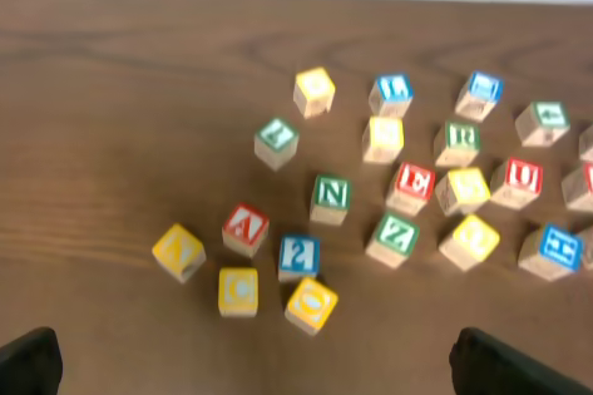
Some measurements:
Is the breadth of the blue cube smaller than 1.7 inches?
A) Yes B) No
A
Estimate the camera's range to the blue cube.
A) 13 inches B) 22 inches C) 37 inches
A
